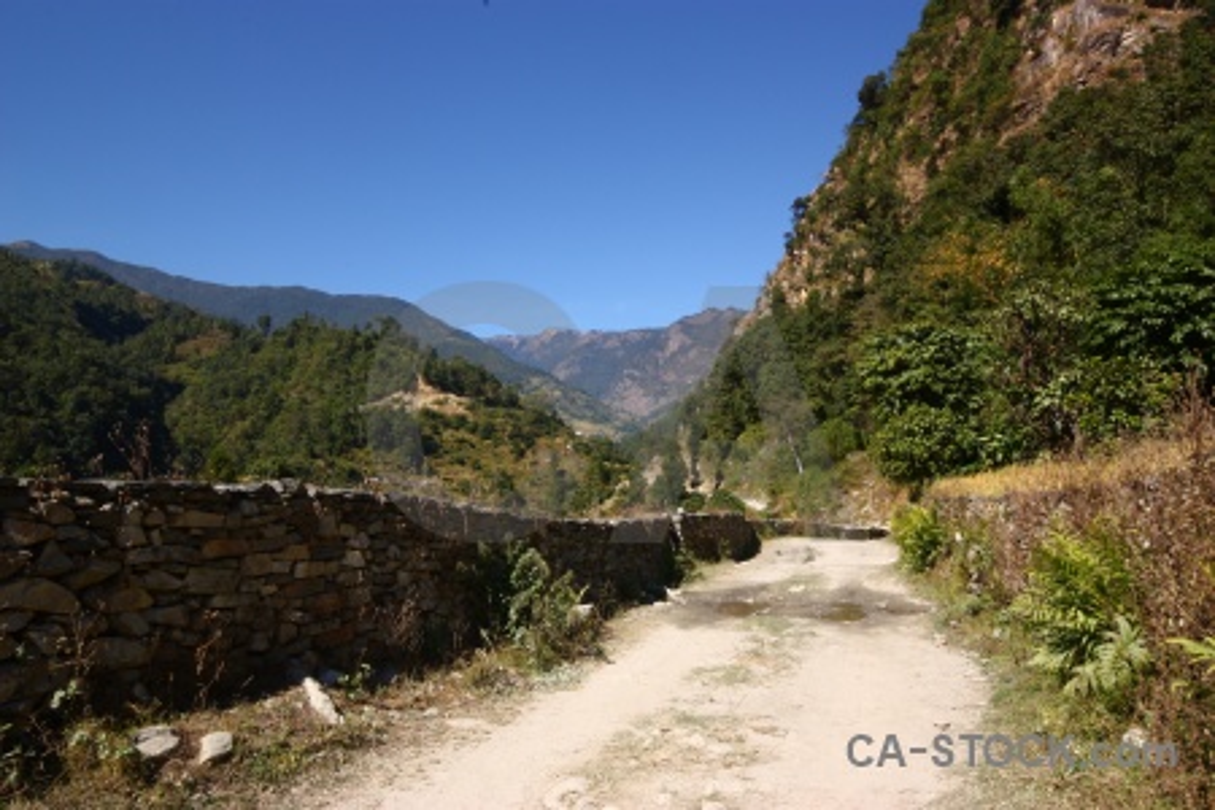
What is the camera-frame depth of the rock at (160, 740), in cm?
448.4
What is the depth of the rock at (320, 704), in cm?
544.1
